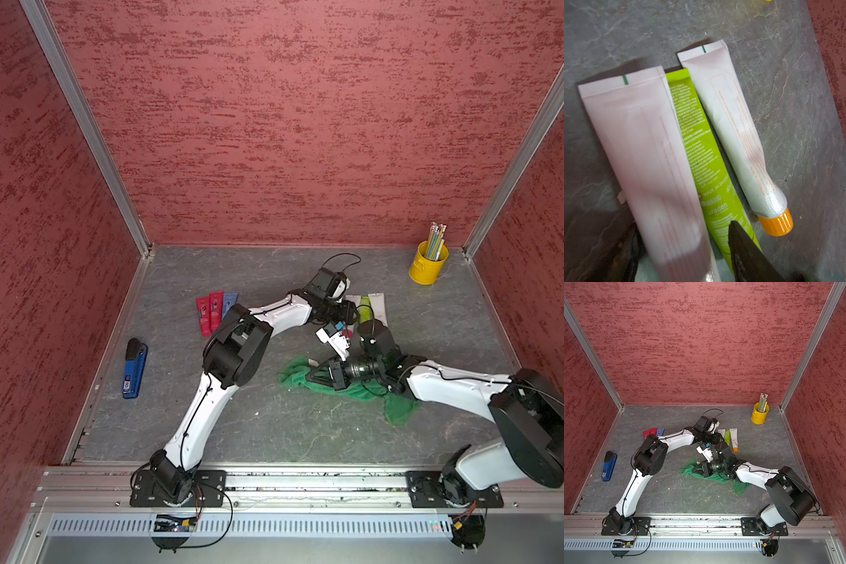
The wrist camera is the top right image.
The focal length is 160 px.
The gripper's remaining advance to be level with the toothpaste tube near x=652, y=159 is 1 cm.
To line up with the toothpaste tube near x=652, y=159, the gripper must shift left.
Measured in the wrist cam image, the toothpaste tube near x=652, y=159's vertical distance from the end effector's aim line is 4 cm up.
